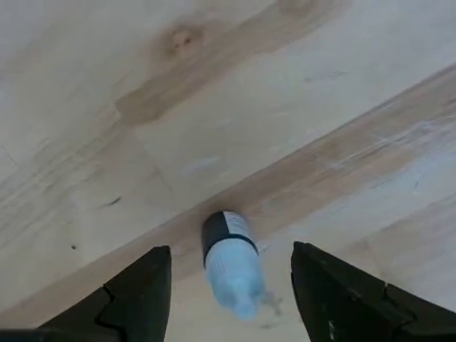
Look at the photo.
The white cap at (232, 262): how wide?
1.6 cm.
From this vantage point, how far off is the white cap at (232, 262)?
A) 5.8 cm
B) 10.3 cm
B
